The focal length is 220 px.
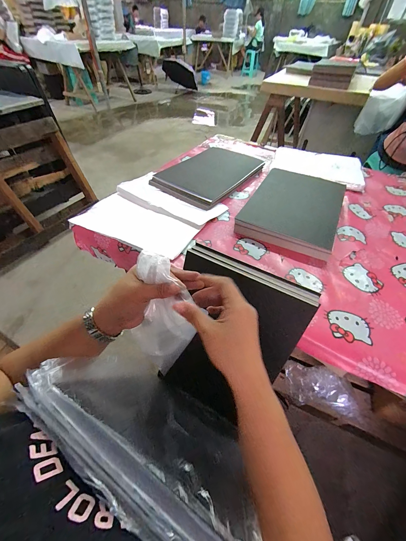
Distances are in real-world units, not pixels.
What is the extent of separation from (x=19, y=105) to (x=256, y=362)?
6.604 ft

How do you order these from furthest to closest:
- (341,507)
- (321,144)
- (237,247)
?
(321,144) > (341,507) > (237,247)

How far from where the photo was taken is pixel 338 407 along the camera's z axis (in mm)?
813

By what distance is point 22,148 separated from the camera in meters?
1.453

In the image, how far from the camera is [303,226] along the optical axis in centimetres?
60.1

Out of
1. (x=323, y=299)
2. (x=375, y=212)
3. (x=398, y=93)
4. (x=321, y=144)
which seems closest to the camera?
(x=323, y=299)

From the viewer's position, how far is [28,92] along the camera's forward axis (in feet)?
5.171

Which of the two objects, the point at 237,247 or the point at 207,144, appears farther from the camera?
the point at 207,144

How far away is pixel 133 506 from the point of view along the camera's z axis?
8.02 inches

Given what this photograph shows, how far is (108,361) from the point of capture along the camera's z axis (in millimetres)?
367

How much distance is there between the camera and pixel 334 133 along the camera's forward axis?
1.611 metres

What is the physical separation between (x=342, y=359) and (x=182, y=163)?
2.677ft

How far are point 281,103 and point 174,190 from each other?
1.578 meters

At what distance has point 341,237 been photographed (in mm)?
618

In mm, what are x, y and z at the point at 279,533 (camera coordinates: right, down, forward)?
(76, 262, 223)

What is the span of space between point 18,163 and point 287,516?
6.594 ft

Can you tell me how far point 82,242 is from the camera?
26.05 inches

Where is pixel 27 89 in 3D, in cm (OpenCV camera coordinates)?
(-123.1, -126.8, 156.5)

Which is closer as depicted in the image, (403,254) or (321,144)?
(403,254)

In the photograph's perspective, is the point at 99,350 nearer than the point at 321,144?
Yes

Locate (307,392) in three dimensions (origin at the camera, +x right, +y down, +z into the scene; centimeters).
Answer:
(37.8, 44.3, 81.1)

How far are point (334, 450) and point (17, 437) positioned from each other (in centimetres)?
109.8

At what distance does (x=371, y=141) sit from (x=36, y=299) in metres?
2.361
